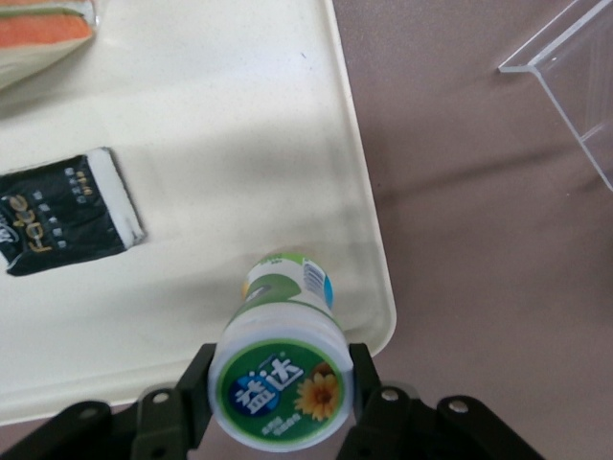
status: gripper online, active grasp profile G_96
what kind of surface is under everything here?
It's a plain brownish-mauve surface, like a tabletop.

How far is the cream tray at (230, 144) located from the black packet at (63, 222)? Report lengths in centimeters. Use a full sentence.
A string stretched from the cream tray at (230, 144) to the black packet at (63, 222) would measure 9.4 cm.

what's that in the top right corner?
a clear plastic piece with angled edges

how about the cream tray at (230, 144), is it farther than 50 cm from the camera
No

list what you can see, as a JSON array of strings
["tray", "dark packet", "orange and white wrapped item", "white container with green label", "clear plastic piece", "black gripper"]

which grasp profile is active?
The active grasp profile is G_96.

